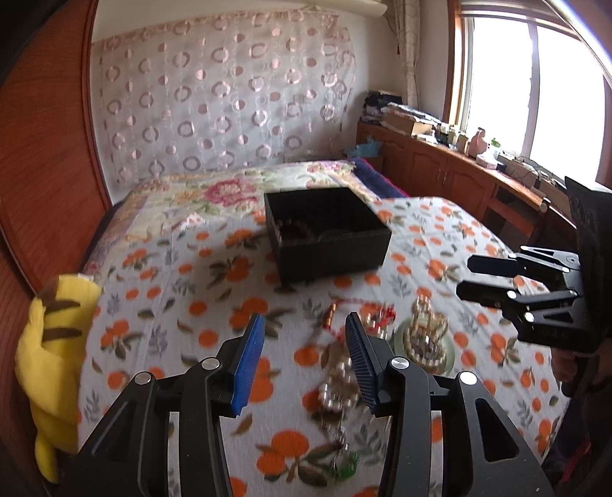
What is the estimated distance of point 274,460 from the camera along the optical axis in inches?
4.90

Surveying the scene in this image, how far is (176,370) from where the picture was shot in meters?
0.173

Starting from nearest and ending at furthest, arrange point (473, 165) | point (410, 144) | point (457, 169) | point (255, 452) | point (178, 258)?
point (255, 452) → point (178, 258) → point (473, 165) → point (457, 169) → point (410, 144)

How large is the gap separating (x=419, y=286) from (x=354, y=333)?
0.662 feet

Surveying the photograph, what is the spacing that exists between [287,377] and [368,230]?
0.672 feet

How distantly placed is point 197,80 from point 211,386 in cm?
212.6

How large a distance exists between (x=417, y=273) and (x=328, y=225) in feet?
0.473

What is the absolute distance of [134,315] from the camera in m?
0.212

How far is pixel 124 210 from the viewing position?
856mm

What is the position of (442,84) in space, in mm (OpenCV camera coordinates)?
(1170, -1510, 1332)

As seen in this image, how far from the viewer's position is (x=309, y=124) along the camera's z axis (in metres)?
1.893

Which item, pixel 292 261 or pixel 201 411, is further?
pixel 292 261

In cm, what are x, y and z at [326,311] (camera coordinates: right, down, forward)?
(2.1, 5.2, 23.5)

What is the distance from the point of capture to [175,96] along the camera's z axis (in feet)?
4.402

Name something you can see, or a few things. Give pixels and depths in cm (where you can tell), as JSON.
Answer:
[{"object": "black open box", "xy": [329, 233]}, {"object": "yellow plush toy", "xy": [54, 344]}, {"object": "patterned curtain", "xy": [226, 96], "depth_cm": 151.1}, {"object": "wooden cabinet", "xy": [451, 168], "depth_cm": 123.2}]

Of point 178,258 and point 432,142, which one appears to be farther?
point 432,142

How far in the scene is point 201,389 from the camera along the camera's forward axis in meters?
0.059

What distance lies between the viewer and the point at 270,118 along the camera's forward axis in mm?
1775
